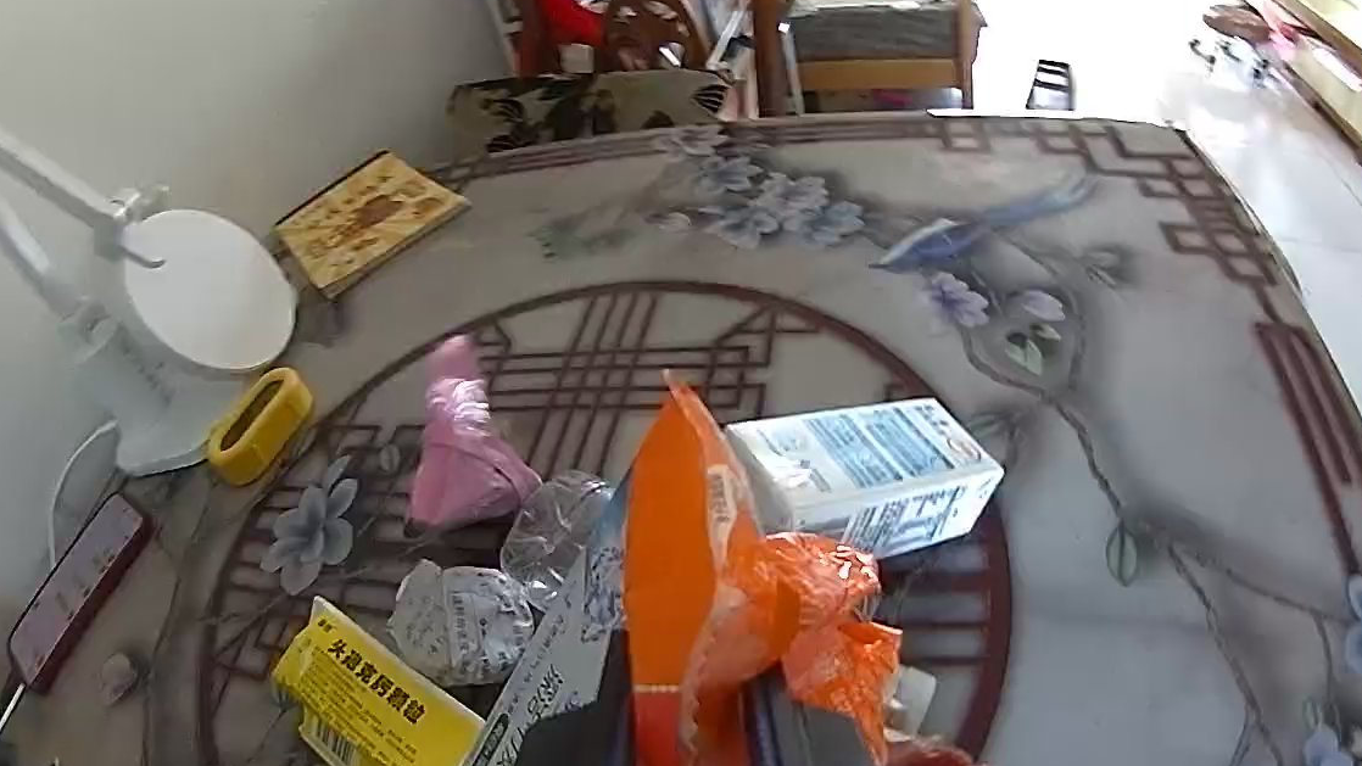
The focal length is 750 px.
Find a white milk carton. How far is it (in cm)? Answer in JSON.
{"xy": [869, 464], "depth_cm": 28.6}
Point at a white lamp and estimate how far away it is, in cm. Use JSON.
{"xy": [199, 309], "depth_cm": 46.3}
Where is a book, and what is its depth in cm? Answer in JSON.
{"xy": [367, 219], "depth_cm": 64.8}
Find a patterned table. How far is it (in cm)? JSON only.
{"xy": [1187, 492], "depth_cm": 30.6}
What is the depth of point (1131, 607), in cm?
28.0
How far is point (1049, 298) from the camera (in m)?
0.407
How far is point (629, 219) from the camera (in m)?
0.549
